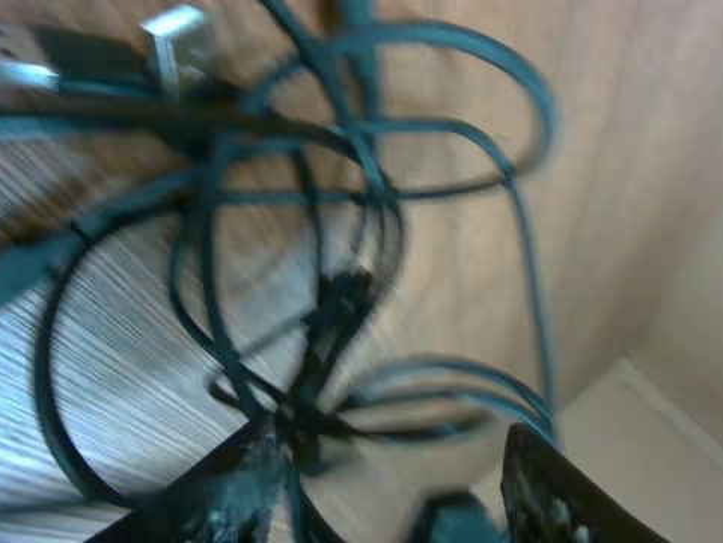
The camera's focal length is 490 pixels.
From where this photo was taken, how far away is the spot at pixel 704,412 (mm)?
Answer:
682
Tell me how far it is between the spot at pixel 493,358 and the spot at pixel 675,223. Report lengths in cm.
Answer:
23.3
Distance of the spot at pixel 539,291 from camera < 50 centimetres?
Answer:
yes
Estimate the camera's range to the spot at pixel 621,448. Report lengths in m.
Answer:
0.726
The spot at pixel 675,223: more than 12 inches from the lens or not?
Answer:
yes
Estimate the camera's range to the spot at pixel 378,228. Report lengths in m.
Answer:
0.197
